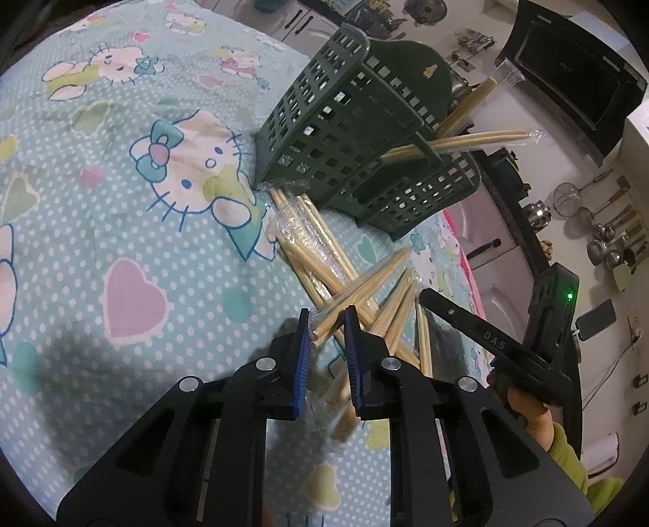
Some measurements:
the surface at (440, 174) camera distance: 0.184 m
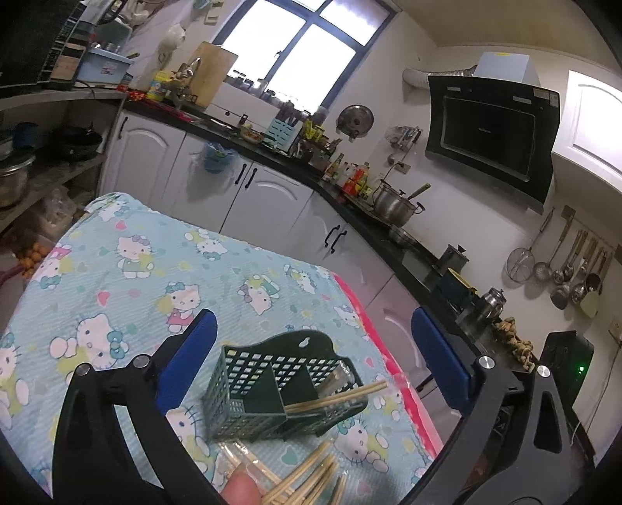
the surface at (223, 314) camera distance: 0.400 m
